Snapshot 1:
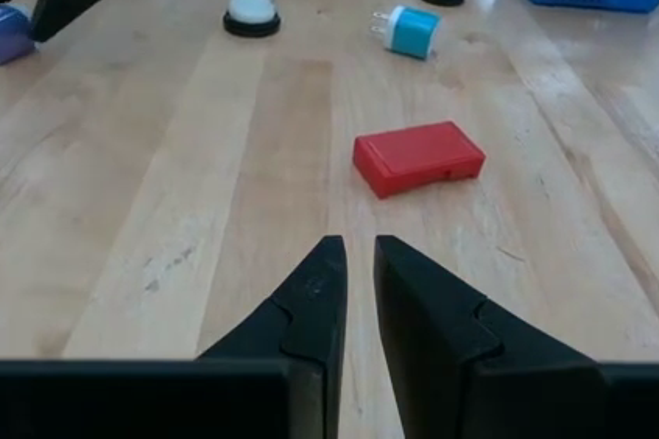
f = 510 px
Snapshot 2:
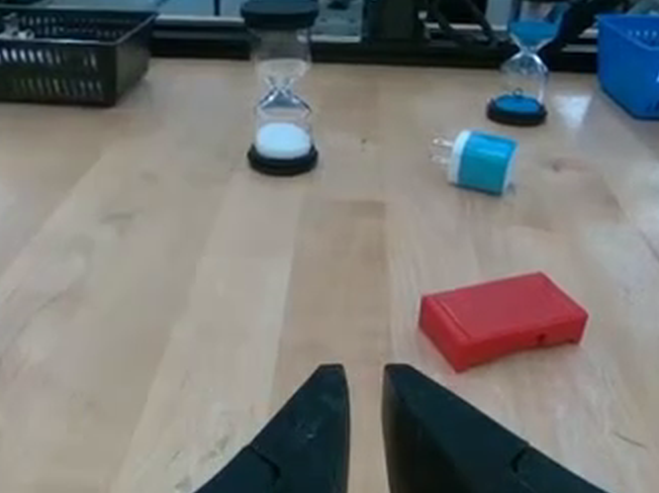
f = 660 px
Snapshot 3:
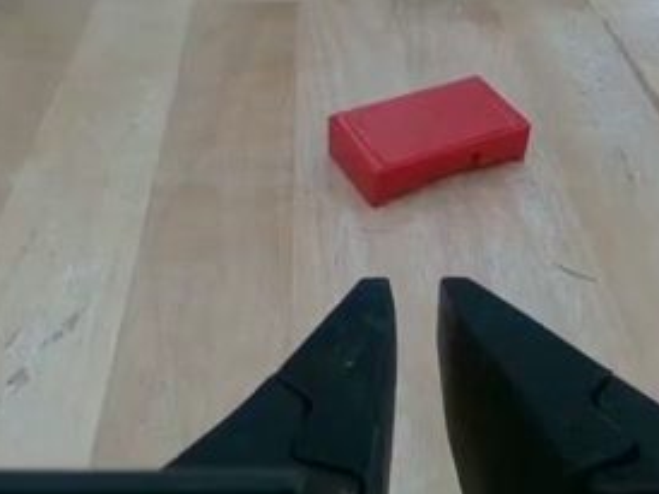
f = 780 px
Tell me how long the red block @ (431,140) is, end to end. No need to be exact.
6 centimeters
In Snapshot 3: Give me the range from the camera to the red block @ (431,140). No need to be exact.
26 centimeters
